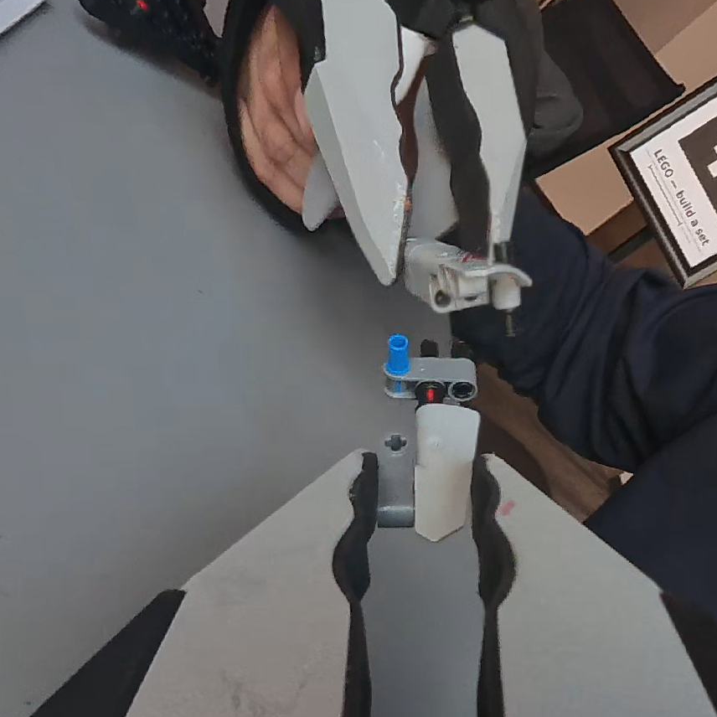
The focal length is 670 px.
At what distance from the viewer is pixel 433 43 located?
0.28 m

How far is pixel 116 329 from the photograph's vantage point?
0.21m

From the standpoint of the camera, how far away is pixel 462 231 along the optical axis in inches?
9.00

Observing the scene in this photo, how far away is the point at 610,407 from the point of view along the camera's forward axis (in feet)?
1.45

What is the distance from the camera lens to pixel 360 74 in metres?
0.22

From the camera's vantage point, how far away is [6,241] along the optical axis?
7.96 inches

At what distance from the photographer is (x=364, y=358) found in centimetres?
31.5

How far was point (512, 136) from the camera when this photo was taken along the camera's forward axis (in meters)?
0.24

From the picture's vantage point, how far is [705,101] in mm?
1051
